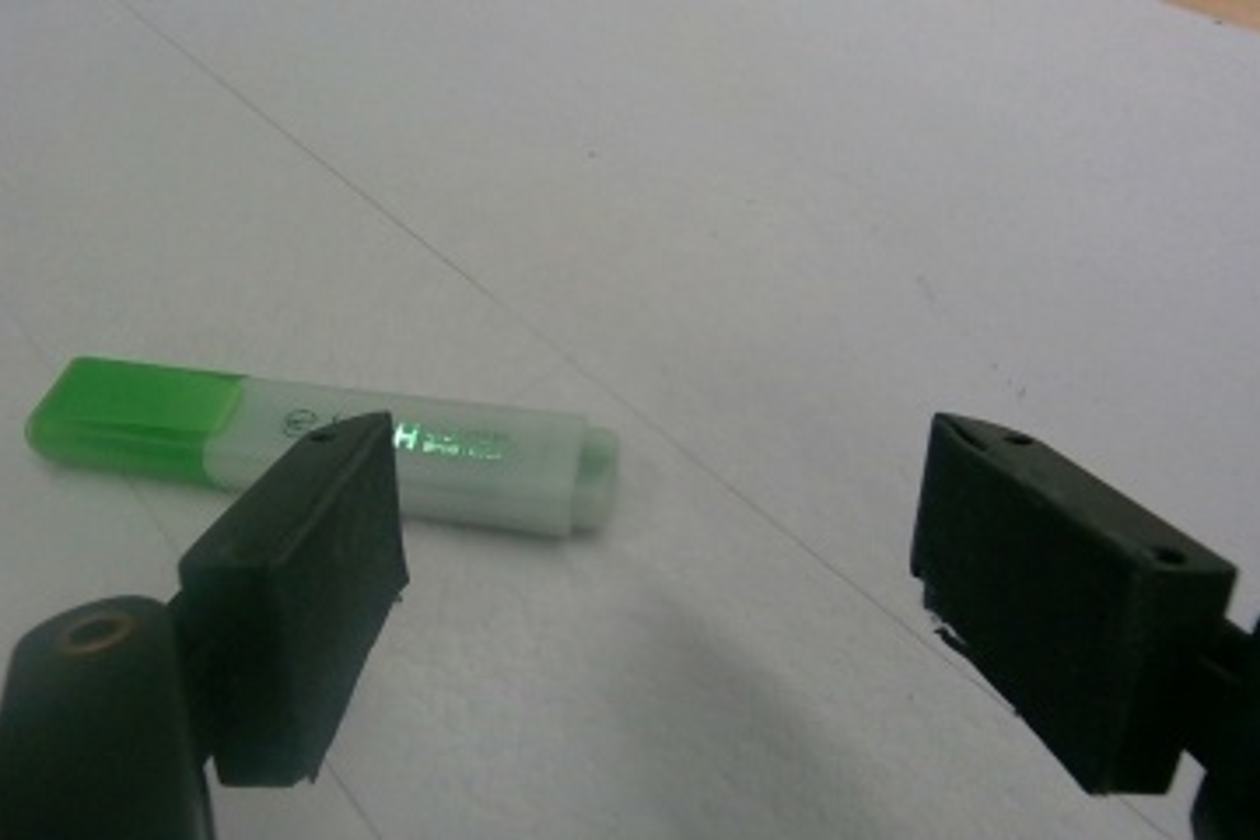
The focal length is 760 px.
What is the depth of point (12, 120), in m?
0.25
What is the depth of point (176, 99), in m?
0.26
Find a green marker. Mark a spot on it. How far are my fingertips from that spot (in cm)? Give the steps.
Where the fingertips would meet: pixel (650, 463), depth ≈ 11.2 cm
Green marker: pixel (505, 467), depth ≈ 15.0 cm
Forward = object depth − fingertip depth = 15.0 − 11.2 = 3.8 cm
Right of the fingertips ≈ -2.5 cm
Down from the fingertips ≈ 0.3 cm
Total distance = √(forward² + right² + down²) = √(3.8² + (-2.5)² + 0.3²) = 4.6 cm
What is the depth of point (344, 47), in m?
0.28
